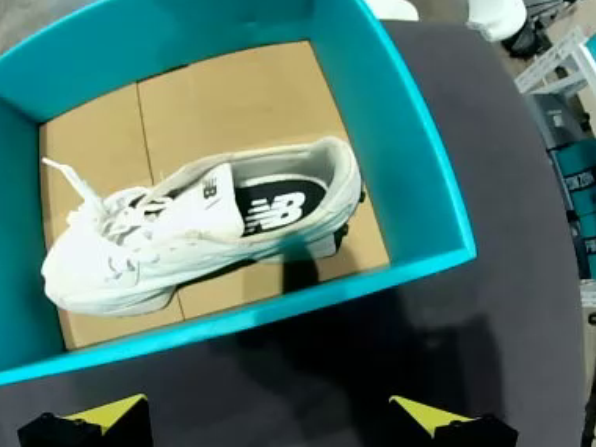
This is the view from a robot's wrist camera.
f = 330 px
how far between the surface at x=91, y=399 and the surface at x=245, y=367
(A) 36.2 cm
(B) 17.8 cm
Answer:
(B) 17.8 cm
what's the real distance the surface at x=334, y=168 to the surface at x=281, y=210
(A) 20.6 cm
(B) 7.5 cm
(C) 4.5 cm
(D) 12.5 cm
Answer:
(B) 7.5 cm
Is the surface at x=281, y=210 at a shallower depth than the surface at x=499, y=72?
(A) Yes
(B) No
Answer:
(A) Yes
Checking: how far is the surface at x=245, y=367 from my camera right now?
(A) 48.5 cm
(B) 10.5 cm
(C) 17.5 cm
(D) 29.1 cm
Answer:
(D) 29.1 cm
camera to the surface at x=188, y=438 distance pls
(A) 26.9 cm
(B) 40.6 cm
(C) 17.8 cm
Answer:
(A) 26.9 cm
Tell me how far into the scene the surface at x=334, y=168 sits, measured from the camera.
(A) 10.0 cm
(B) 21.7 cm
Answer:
(B) 21.7 cm
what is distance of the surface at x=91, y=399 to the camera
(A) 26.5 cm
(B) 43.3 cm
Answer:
(A) 26.5 cm
